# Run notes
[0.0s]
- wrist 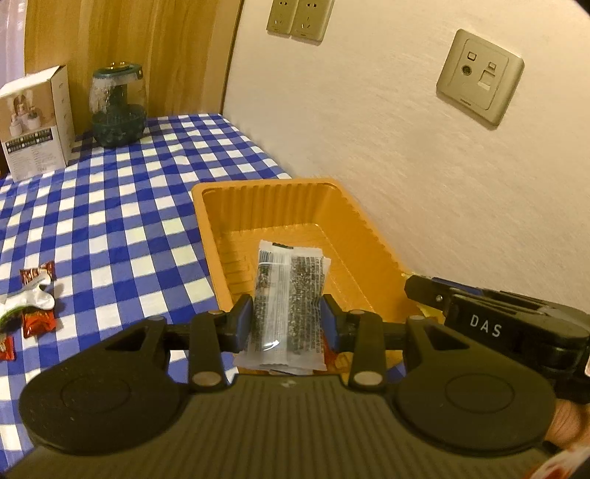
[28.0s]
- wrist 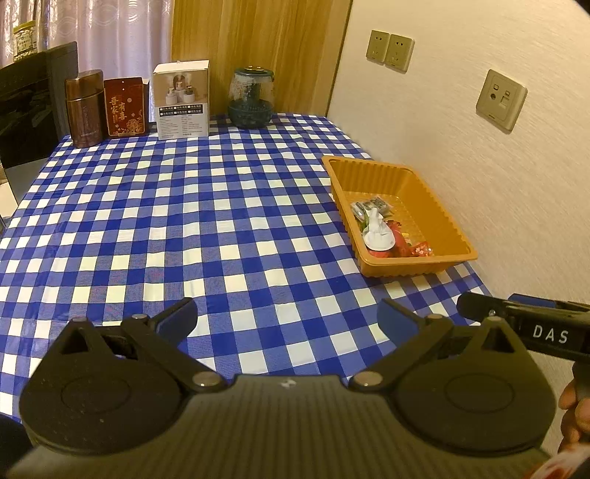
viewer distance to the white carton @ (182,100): 22.5 inches
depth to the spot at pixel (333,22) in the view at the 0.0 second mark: 13.1 inches
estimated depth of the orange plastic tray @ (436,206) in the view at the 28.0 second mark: 18.0 inches
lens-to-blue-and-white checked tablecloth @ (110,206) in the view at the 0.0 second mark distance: 13.9 inches
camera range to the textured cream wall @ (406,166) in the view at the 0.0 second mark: 12.6 inches
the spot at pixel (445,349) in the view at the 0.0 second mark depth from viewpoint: 2.9 inches
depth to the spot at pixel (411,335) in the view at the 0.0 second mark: 3.2 inches
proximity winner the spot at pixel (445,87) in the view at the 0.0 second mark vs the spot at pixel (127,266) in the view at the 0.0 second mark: The spot at pixel (445,87) in the view at the 0.0 second mark
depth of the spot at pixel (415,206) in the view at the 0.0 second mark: 12.8 inches
